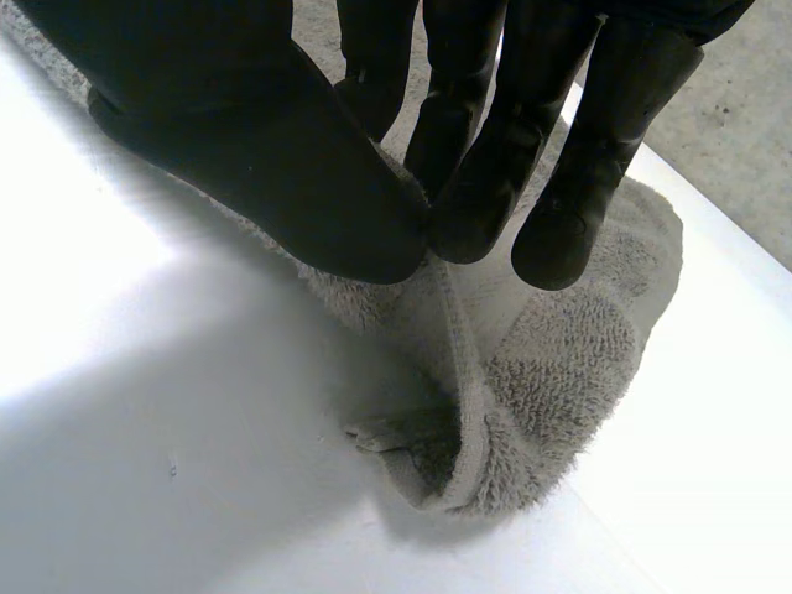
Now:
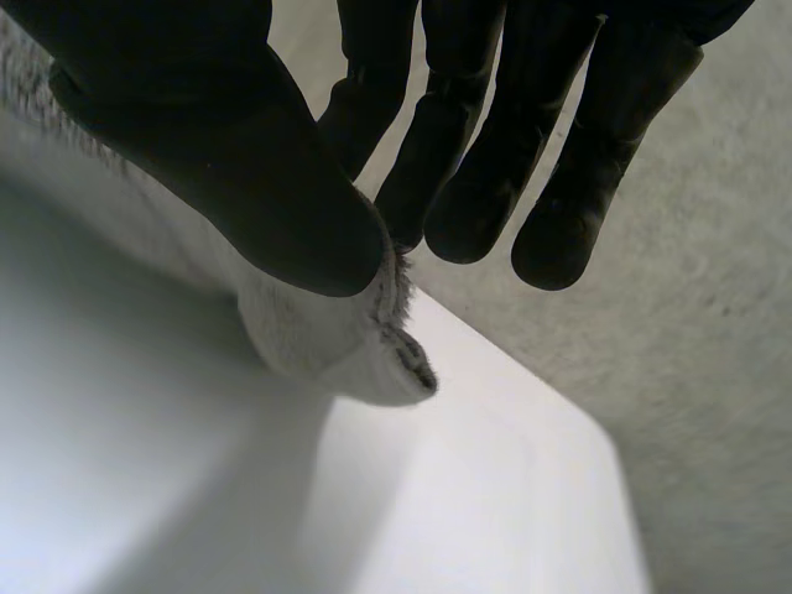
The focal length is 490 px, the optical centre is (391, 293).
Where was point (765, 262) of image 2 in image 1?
out of view
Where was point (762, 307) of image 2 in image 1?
out of view
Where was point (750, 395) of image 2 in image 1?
out of view
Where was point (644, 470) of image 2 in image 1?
out of view
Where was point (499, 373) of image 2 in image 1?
out of view
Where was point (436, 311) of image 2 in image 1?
[770, 263]
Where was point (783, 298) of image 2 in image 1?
out of view
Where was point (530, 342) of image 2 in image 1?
out of view
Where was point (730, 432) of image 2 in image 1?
out of view
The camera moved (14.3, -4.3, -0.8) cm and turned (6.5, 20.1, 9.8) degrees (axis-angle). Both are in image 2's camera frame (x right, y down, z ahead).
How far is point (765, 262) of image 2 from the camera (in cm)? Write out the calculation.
In image 1: out of view, so can't triangulate
Estimated depth ≈ 55.0 cm
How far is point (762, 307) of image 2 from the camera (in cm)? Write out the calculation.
In image 1: out of view, so can't triangulate
Estimated depth ≈ 56.3 cm
